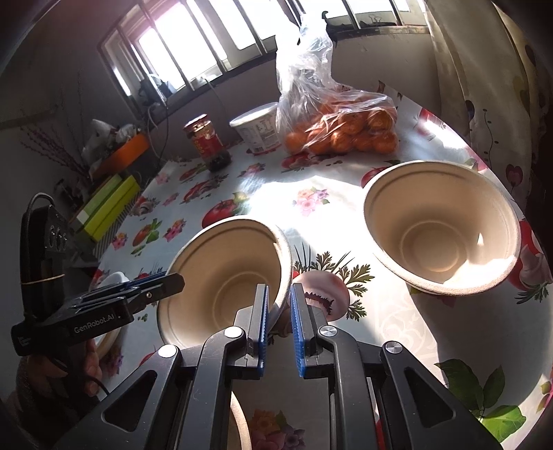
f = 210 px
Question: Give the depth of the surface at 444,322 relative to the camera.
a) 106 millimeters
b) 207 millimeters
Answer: a) 106 millimeters

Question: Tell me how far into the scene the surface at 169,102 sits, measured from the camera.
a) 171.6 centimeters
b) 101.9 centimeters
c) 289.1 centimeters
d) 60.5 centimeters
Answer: d) 60.5 centimeters

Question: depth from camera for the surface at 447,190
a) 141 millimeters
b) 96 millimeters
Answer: a) 141 millimeters

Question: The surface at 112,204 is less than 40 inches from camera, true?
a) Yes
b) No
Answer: a) Yes

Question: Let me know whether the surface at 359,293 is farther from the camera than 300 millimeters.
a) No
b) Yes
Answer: a) No

